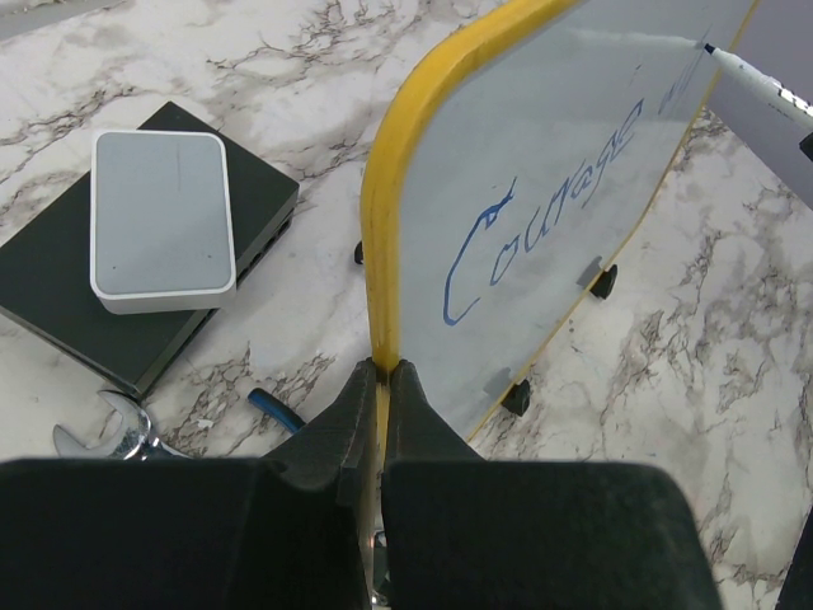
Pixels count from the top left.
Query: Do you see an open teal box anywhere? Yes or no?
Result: No.
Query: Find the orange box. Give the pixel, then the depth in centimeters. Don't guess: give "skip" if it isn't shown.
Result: skip
